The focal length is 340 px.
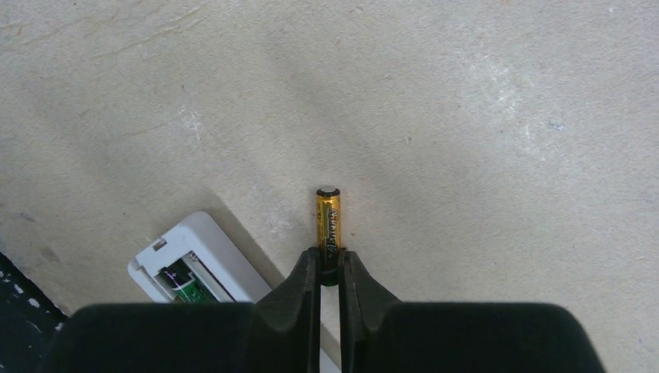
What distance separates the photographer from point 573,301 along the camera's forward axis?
15.7 centimetres

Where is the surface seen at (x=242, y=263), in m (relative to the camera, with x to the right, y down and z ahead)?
(-0.041, 0.031, 0.148)

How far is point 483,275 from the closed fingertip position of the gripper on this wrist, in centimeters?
7.2

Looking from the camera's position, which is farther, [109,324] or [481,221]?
[481,221]

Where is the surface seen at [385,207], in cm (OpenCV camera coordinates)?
(2.2, 0.7, 14.8)

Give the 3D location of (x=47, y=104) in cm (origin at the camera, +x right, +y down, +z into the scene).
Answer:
(-12.2, -3.7, 14.0)

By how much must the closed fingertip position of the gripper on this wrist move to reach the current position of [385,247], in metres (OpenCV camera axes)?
(0.024, -0.001, 0.005)

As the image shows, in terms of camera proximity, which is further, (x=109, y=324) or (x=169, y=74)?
(x=169, y=74)

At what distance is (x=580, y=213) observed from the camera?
14.7 cm

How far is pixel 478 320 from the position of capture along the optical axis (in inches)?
1.26

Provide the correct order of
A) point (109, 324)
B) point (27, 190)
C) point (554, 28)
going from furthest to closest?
point (27, 190)
point (554, 28)
point (109, 324)

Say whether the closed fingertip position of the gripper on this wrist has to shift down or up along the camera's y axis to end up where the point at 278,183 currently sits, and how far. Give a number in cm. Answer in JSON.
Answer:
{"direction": "up", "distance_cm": 3.0}

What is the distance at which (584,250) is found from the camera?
0.496 feet

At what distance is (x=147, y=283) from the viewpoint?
13.6 cm

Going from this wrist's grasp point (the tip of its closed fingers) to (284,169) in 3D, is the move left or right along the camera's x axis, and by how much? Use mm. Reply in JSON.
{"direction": "left", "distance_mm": 20}

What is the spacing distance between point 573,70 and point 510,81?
2.5 centimetres

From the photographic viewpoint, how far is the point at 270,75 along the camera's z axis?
0.136 meters

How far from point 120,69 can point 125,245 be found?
0.078 m

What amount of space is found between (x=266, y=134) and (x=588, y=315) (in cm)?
17.2

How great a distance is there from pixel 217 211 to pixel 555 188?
0.148m

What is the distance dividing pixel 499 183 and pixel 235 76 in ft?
0.391

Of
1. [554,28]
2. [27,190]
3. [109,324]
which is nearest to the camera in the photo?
[109,324]

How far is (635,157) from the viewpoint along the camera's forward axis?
14.0 cm

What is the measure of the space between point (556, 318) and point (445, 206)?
118mm

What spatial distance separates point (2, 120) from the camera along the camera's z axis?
0.467ft

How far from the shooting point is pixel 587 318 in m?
0.160

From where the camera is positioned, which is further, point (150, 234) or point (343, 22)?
point (150, 234)
